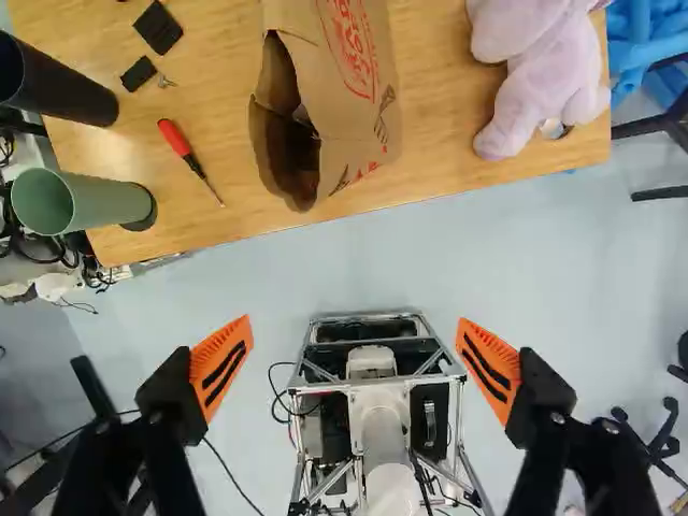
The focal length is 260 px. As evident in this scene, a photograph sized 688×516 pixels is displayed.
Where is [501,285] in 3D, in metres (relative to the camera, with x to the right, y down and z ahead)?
(0.750, 0.084, 1.300)

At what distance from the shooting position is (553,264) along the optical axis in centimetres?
128.3

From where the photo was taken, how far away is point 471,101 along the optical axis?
0.467 metres

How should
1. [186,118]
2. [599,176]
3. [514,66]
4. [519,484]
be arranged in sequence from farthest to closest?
[599,176] → [186,118] → [514,66] → [519,484]

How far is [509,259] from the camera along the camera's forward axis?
126.8 centimetres

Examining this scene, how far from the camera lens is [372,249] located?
1231mm

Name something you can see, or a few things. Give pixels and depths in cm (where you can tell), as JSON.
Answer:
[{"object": "black cup", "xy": [59, 82]}, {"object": "red-handled screwdriver", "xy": [181, 143], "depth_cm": 44.7}, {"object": "bag", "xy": [361, 98], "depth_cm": 29.2}]

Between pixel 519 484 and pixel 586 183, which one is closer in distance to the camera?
pixel 519 484

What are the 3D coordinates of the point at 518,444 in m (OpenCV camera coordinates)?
(0.074, 0.079, 0.114)

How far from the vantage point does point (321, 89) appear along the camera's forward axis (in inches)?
8.08

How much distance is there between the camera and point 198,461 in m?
1.511

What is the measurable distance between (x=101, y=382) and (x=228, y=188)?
64.37 inches

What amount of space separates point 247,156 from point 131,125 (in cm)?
21.2

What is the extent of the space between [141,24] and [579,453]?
0.729m

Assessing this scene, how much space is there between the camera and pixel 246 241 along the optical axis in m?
1.200

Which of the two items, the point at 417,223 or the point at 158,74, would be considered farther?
the point at 417,223

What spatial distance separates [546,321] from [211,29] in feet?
5.648

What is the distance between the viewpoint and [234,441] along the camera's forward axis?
1.485 m
